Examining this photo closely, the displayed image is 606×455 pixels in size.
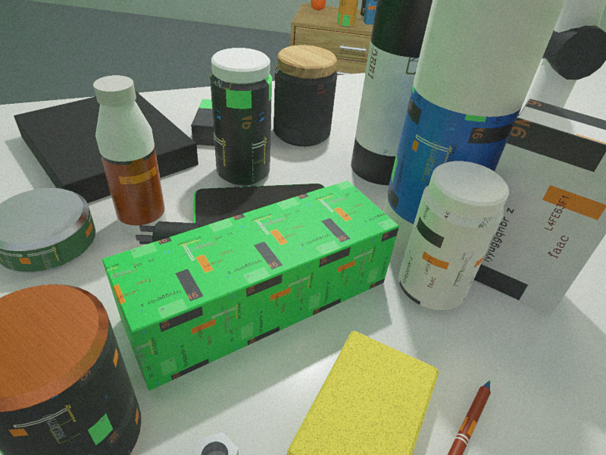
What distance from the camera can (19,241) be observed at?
37.6 cm

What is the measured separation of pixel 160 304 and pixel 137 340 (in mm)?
26

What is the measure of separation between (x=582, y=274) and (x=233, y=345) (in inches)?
13.43

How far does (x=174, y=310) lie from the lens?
29.1cm

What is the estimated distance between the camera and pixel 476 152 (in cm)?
36.0

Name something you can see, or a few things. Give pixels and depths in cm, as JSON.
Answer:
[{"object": "box", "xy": [247, 277], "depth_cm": 31.6}]

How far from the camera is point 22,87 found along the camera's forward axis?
95.89 inches

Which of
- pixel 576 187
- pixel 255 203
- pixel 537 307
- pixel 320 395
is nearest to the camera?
pixel 320 395

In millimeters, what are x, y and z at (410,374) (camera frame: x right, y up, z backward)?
(75, -102, -317)

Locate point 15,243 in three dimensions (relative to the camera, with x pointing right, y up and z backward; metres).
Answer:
(-0.237, -0.013, -0.375)

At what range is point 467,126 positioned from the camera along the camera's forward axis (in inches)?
13.61

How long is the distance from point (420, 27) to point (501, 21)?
132 millimetres

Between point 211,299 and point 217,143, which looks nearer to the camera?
point 211,299

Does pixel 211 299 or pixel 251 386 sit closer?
pixel 211 299

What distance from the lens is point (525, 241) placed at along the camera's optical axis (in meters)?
0.374

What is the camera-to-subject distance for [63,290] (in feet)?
0.811

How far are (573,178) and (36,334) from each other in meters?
0.353

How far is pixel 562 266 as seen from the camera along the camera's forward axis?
1.206 ft
